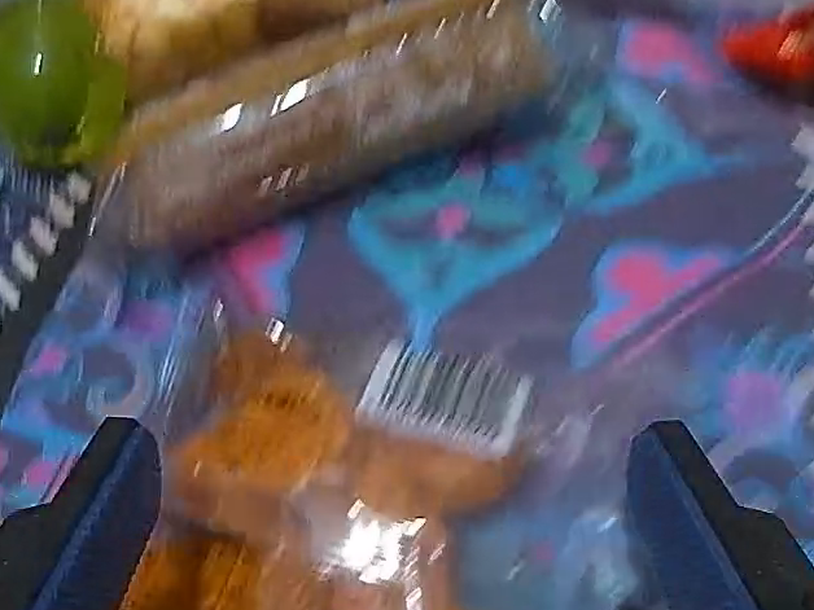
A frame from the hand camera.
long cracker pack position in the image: (336, 124)
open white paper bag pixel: Not in frame.
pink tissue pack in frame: No.
